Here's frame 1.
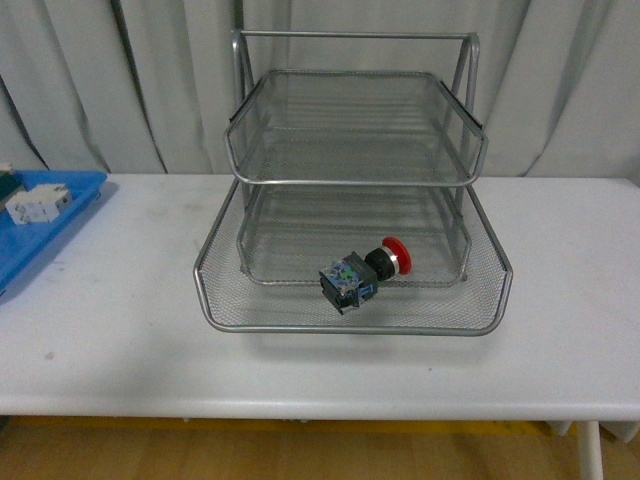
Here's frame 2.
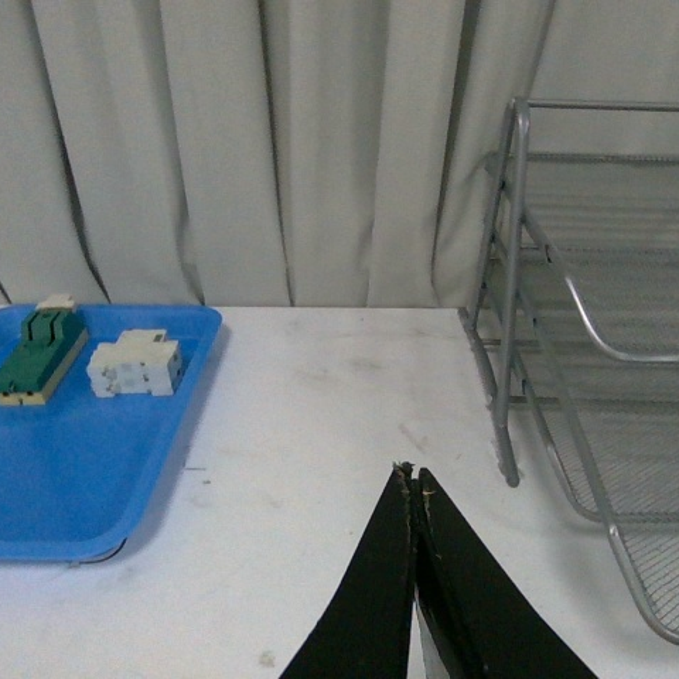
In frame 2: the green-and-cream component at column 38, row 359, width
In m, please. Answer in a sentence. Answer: The breadth of the green-and-cream component at column 38, row 359 is about 0.057 m.
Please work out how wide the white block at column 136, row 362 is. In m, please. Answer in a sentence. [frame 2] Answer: A gripper closing on the white block at column 136, row 362 needs an opening of about 0.084 m.
